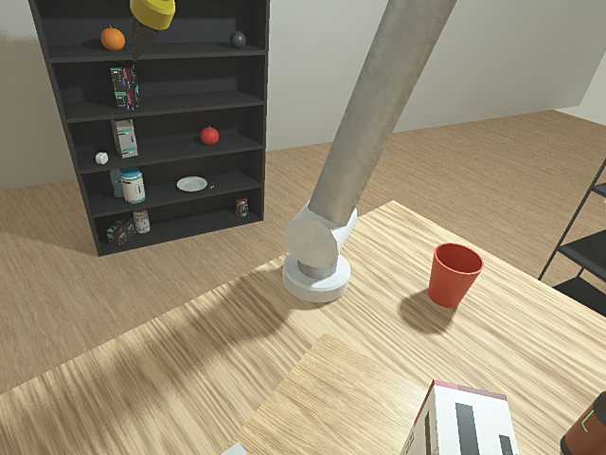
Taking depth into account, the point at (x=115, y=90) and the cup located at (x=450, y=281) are 146 cm apart.
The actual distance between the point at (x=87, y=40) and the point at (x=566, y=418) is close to 183 cm.
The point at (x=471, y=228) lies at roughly 233 cm from the camera.
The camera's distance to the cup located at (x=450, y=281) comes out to 68 cm.
